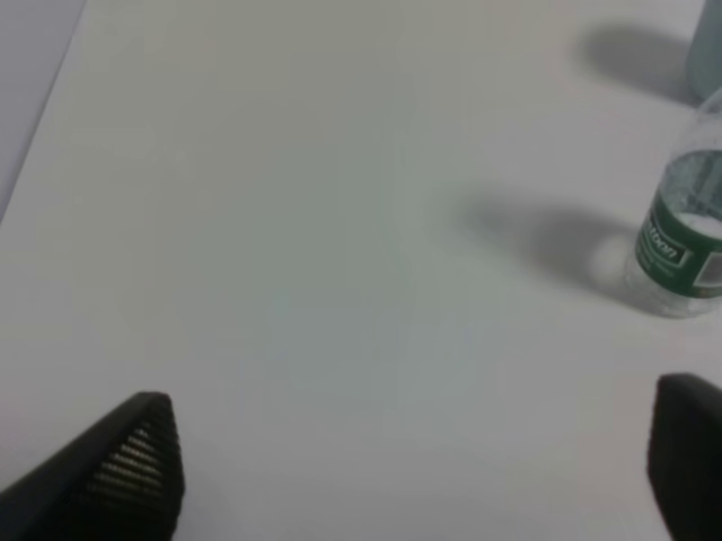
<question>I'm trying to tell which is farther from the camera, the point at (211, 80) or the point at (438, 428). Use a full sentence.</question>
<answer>Checking the point at (211, 80) against the point at (438, 428), the farther from the camera turns out to be the point at (211, 80).</answer>
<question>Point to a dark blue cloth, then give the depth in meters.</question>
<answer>There isn't a dark blue cloth in this view.</answer>
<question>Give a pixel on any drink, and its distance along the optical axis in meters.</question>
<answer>(684, 232), 0.330 metres</answer>
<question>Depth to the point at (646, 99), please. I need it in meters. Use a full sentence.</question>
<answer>The point at (646, 99) lies at roughly 0.497 metres from the camera.</answer>
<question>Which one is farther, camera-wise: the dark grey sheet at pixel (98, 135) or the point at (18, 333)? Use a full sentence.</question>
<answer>No dark grey sheet in view, so I can't say.</answer>
